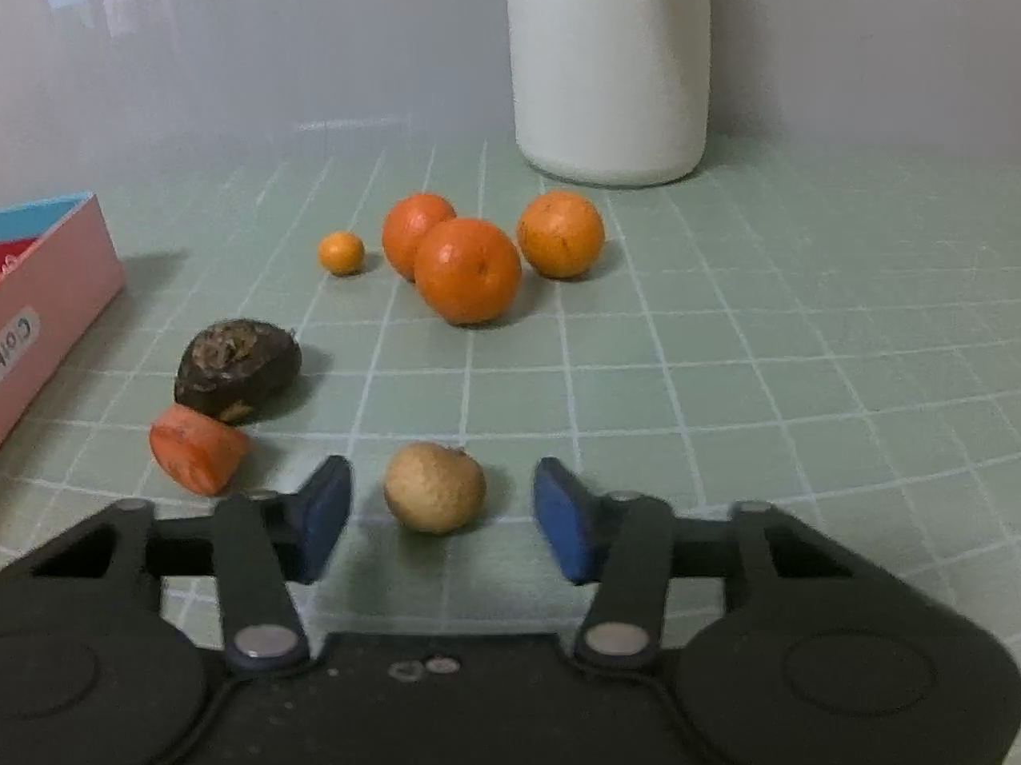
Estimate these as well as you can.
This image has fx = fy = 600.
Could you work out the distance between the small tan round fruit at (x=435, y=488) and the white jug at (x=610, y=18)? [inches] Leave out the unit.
10.3

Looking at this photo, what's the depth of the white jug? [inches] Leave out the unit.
10.9

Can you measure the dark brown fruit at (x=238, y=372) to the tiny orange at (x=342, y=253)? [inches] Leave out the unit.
3.9

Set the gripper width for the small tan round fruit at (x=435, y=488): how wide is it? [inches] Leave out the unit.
1.1

